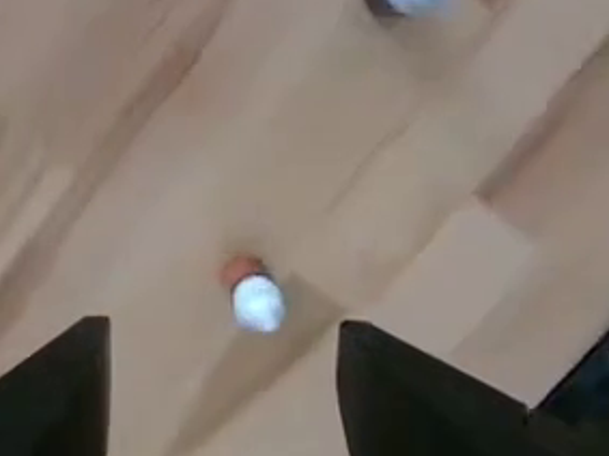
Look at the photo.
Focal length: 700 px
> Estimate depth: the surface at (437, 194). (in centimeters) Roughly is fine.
roughly 30 cm
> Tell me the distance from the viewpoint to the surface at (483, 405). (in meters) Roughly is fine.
roughly 0.08 m
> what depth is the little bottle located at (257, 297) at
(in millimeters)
roughly 249 mm
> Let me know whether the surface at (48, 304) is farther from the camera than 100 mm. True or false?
true
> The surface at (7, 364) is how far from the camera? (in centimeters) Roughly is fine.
roughly 27 cm
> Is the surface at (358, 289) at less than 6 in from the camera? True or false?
false
